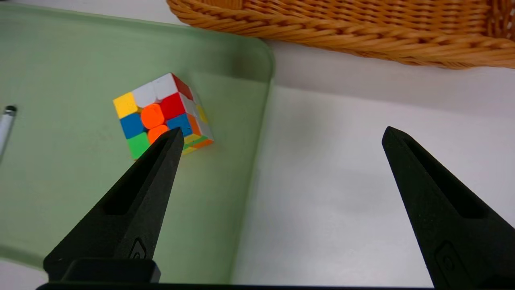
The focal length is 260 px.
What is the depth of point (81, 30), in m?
0.291
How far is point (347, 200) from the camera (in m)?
0.241
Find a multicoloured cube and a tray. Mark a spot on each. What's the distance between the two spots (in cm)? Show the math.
Multicoloured cube: pixel (158, 108), depth ≈ 20.9 cm
Tray: pixel (79, 56), depth ≈ 28.8 cm
Gap in the image plane ≈ 13.8 cm
Depth gap = 28.8 − 20.9 = 7.9 cm
Distance = √(gap in the image plane² + depth gap²) = √(13.8² + 7.9²) = 15.9 cm
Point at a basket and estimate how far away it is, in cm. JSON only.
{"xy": [478, 26], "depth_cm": 22.9}
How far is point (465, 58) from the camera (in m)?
0.160
